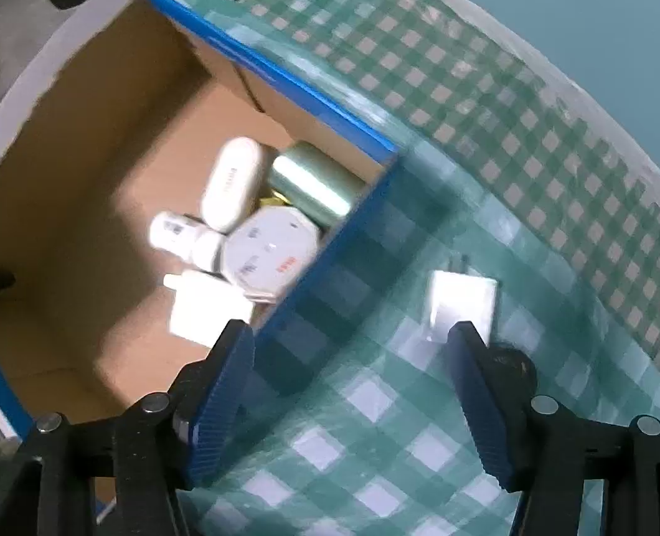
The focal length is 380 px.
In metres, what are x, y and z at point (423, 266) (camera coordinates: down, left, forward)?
(-0.001, -0.069, 0.280)

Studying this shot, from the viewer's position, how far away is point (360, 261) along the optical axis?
0.283 metres

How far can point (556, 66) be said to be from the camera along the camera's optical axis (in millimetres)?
550

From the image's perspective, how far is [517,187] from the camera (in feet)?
1.968

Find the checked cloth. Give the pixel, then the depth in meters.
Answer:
(365,482), 0.272 meters

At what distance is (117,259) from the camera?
0.297 meters

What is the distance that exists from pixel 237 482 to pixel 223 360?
0.246 meters

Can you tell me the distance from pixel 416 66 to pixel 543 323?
55.9cm

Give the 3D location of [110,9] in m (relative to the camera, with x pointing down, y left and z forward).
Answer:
(-0.298, 0.269, 0.323)

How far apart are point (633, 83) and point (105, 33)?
0.719 m

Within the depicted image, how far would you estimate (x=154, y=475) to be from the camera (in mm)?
58

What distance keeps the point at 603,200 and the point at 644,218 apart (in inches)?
4.38

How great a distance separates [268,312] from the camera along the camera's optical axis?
0.177 m

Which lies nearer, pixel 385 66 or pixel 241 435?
pixel 241 435

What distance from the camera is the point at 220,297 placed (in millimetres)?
260

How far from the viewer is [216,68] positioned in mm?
261

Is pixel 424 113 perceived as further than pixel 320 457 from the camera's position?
Yes

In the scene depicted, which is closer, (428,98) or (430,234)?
(430,234)
